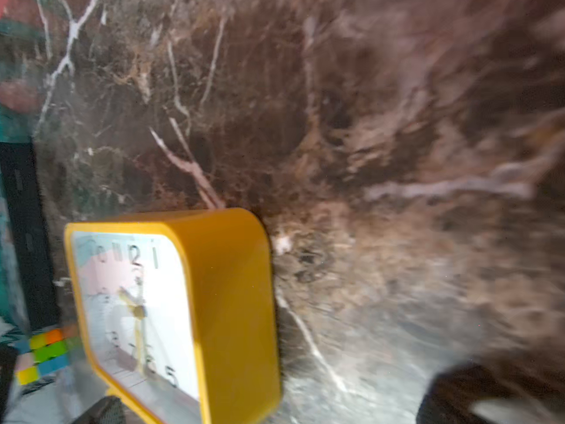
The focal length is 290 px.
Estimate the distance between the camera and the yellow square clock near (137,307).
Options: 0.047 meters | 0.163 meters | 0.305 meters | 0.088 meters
0.163 meters
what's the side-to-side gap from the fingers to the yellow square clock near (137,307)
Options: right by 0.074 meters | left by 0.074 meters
left by 0.074 meters
